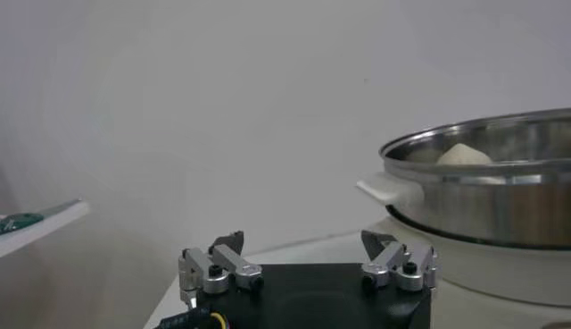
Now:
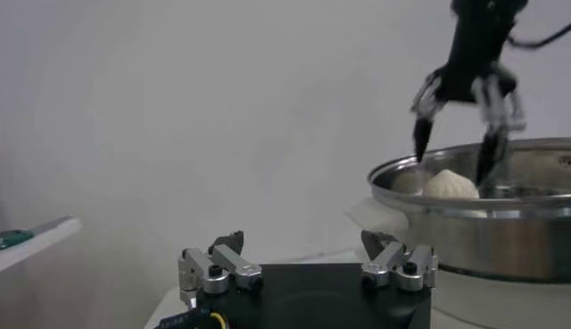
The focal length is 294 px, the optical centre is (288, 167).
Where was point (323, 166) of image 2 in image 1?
[331, 146]
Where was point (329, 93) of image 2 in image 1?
[336, 70]
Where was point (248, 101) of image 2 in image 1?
[253, 80]
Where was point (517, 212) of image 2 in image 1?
[539, 176]
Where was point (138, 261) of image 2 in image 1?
[147, 244]
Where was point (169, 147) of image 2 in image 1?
[175, 129]
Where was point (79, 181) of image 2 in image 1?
[86, 164]
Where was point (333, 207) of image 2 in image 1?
[341, 188]
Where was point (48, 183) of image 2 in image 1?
[55, 167]
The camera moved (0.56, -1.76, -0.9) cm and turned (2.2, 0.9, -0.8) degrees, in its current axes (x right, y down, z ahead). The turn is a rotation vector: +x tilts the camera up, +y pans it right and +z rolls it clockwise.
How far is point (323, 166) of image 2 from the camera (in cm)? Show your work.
In image 1: (331, 146)
Lens distortion: small
With the camera's turn undone = (331, 146) rotated by (-2.2, -0.9, 0.8) degrees = (326, 158)
Disparity in y = 158 - 166 = -8 px, too small to triangulate
Estimated depth ~ 64.2 cm
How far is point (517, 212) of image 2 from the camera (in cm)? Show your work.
In image 1: (539, 176)
Lens distortion: small
With the camera's turn undone = (539, 176) rotated by (-2.2, -0.9, 0.8) degrees = (531, 191)
Disparity in y = 191 - 212 = -21 px
Pixels from centre = 191 - 167 = 24 px
Depth = (focal length * move down - pixels from centre * move ahead) / disparity = (294 * (-1.76) - 24 * (-0.9)) / (-21) = (-517.44 - (-21.6)) / (-21) = -495.84 / (-21) = 23.6 cm
